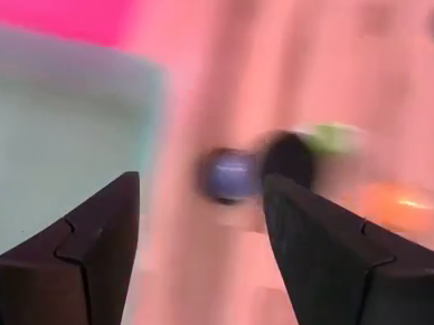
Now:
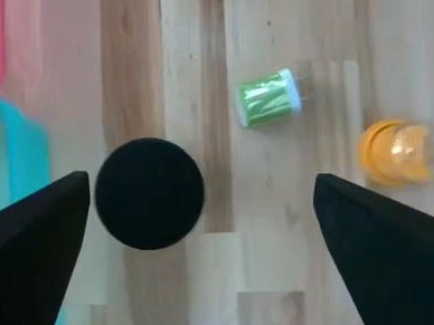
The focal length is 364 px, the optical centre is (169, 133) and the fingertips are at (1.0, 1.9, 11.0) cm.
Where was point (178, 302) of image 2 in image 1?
[213, 285]
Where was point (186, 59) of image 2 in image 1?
[265, 99]
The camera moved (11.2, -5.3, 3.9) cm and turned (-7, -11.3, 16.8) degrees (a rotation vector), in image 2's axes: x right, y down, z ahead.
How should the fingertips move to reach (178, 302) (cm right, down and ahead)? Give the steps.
Match in image 1: (213, 285)
Lens distortion: small
Corrected for the turn = (213, 285) rotated by (7, 11.3, -16.8) degrees = (321, 213)
Parallax in x = 321 - 178 = 143 px
Pixels from centre = 321 - 169 = 152 px
Depth = (focal length · move right - pixels from centre · move ahead) / parallax = (364 · 11.2 - 152 · 3.9) / 143 = (4076.8 - 592.8) / 143 = 3484 / 143 = 24.4 cm
Right of the camera = (x - centre x) · depth / focal length = (178 - 169) · 24.4 / 364 = 0.6 cm
Down from the camera = (y - centre y) · depth / focal length = (302 - 133) · 24.4 / 364 = 11.3 cm
From the fingertips = (right, down, depth) - fingertips = (0.6, 11.3, 24.4) - (1.0, 1.9, 11.0) = (-0.4, 9.4, 13.4) cm
Between the fingers? no
